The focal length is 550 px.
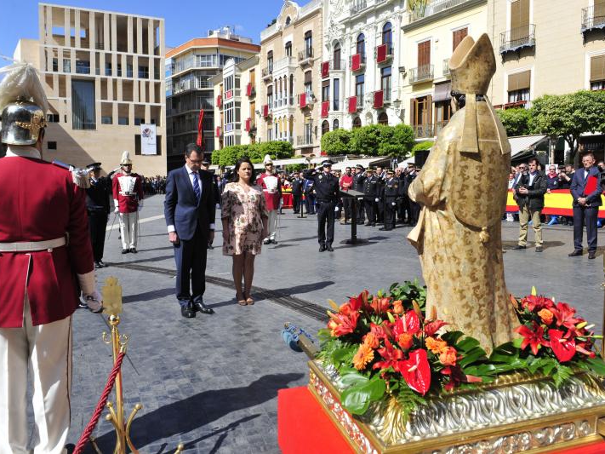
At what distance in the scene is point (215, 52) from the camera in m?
77.5

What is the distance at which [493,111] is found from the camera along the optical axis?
10.2 feet

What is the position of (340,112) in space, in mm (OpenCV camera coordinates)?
(2894, -8634, 41588)

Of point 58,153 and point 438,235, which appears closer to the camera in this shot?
point 438,235

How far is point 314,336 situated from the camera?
548 centimetres

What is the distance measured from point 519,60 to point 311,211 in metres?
13.5

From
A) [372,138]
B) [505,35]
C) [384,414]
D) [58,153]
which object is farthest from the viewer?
[58,153]

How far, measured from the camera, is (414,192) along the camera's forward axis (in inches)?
125

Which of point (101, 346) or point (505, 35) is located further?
point (505, 35)

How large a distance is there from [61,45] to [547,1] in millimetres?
53579

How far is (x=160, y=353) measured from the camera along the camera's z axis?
5.09 metres

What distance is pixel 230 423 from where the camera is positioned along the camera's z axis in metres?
3.70

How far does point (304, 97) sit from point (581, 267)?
38.9 m

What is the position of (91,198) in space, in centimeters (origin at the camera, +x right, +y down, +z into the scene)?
(-351, -47, 904)

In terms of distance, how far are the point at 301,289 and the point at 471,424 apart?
211 inches

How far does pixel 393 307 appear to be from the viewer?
11.7 ft

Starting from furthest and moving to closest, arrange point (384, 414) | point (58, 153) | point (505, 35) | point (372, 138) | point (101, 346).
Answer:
1. point (58, 153)
2. point (372, 138)
3. point (505, 35)
4. point (101, 346)
5. point (384, 414)

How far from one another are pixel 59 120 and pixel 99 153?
17.7ft

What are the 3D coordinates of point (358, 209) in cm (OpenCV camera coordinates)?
(207, -63, 2029)

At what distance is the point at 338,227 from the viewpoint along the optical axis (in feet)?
56.3

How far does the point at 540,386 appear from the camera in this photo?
9.55 ft

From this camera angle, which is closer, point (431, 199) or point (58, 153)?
point (431, 199)

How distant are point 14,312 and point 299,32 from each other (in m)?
48.5
